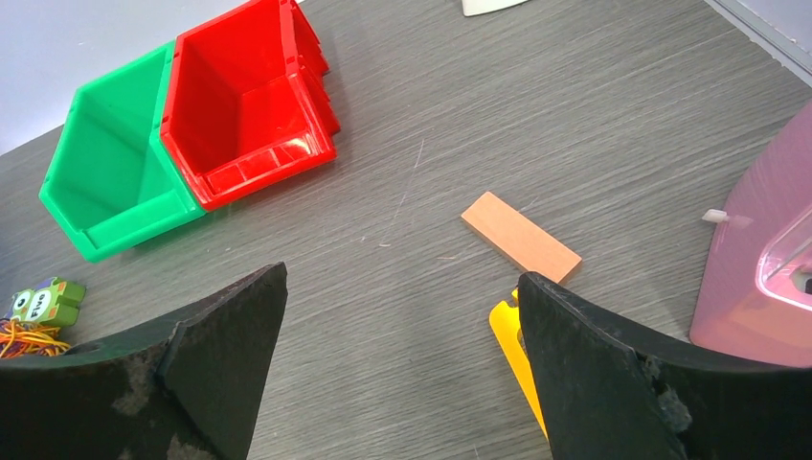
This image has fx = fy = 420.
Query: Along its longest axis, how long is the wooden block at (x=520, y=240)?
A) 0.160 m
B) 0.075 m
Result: B)
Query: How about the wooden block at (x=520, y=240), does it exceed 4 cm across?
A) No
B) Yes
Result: A)
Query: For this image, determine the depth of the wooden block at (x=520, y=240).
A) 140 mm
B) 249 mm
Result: B)
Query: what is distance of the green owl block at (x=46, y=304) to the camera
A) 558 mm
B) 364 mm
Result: B)
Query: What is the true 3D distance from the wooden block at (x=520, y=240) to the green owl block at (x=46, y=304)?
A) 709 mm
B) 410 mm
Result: B)
